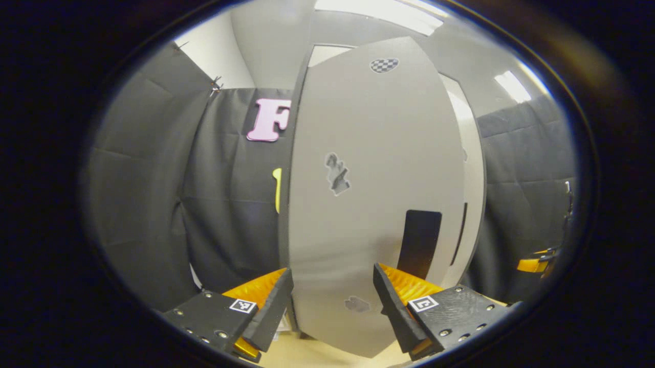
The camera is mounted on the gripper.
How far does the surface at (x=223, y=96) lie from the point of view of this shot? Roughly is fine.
0.78 metres.

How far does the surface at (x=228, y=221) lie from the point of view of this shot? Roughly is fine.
0.70 metres.

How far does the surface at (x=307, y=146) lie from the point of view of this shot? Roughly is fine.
0.29 metres.

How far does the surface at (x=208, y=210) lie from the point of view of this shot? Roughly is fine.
0.67 metres.

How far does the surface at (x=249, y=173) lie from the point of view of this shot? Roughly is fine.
0.79 metres.

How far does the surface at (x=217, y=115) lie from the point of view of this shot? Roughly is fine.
0.75 metres.

